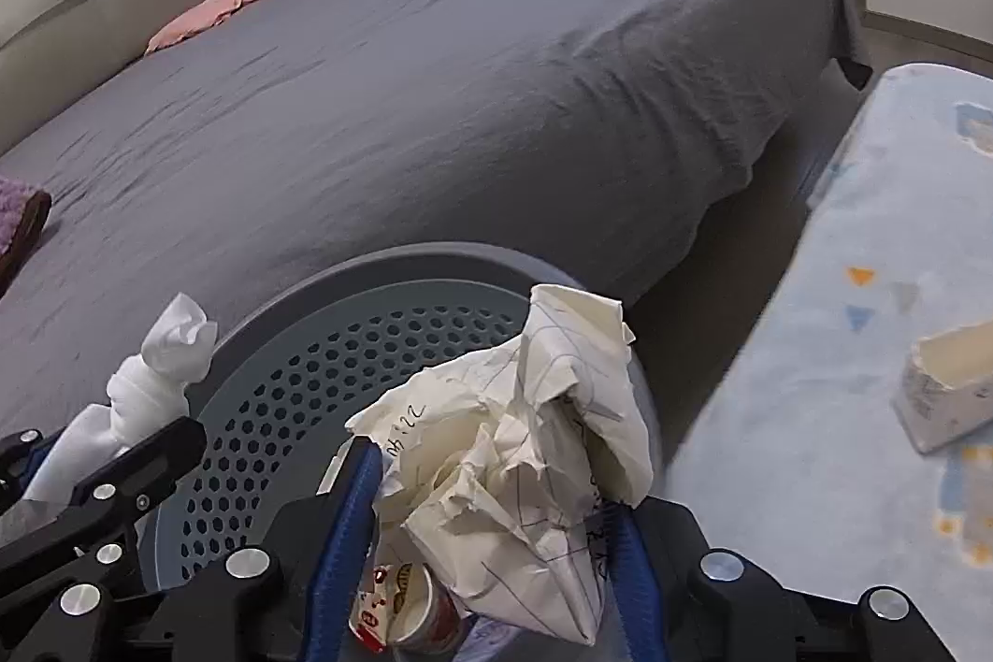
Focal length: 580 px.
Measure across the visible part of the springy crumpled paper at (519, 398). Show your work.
Physical span ≈ 6.7 cm
Edges: (448, 592), (560, 288)
Span in the image = sqrt((560 - 448)^2 + (592 - 288)^2) = 324 px
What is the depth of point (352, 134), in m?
0.443
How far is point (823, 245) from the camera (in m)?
0.268
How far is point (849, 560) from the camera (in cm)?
16.3
